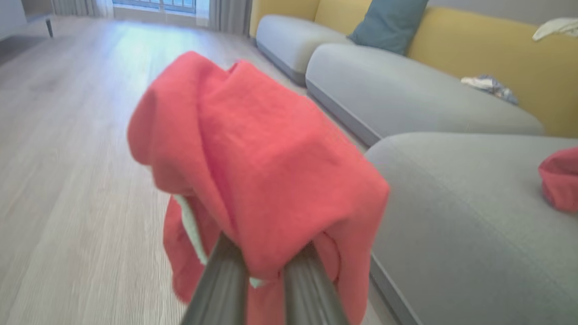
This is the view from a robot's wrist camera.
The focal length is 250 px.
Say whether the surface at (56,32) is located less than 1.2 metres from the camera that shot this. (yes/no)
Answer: no
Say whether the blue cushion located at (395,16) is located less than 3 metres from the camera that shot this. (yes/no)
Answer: yes
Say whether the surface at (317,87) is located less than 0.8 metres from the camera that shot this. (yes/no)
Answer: no
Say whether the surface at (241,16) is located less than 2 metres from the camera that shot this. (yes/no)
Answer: no
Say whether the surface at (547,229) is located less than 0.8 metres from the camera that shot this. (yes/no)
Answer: yes
